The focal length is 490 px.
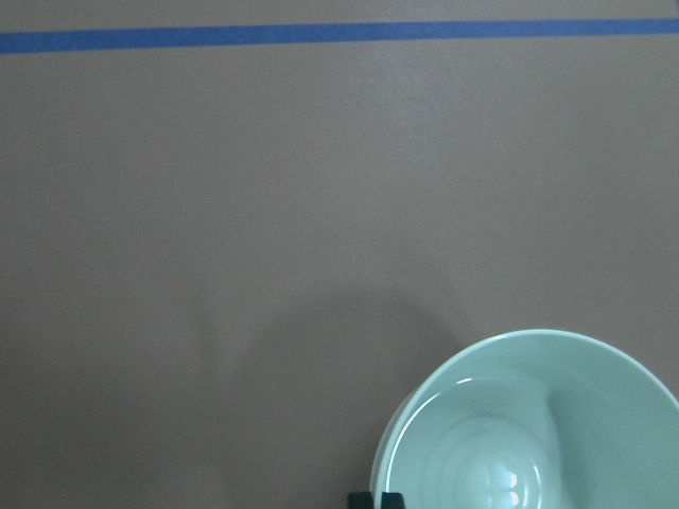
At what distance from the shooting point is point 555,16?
0.28 metres

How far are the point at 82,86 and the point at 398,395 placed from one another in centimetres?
19.7

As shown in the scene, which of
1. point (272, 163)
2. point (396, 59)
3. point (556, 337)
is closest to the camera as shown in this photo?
point (556, 337)

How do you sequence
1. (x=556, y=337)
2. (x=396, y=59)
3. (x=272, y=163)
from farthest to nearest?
(x=396, y=59) → (x=272, y=163) → (x=556, y=337)

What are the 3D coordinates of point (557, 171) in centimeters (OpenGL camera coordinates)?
(11.5, 4.6, -26.2)

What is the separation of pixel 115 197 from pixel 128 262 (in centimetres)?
2.9

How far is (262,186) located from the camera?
22.7 cm

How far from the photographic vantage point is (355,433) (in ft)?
0.70

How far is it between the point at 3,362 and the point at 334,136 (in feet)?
0.56

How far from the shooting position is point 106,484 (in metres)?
0.19

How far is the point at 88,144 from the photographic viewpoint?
21.5cm

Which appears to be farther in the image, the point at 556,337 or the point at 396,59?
the point at 396,59

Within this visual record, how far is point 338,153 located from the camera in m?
0.24

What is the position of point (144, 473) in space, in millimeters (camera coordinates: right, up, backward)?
(-77, -85, -194)

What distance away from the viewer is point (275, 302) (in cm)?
21.8

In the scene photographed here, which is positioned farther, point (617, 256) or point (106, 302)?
point (617, 256)

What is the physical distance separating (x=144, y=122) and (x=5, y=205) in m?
0.07

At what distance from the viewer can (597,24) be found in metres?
0.29

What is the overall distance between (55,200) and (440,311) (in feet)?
0.58

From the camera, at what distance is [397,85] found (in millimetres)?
252

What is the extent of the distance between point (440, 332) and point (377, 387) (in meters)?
0.04

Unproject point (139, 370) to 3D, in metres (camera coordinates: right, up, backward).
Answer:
(-0.082, -0.046, -0.202)

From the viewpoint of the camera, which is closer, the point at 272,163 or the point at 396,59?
the point at 272,163
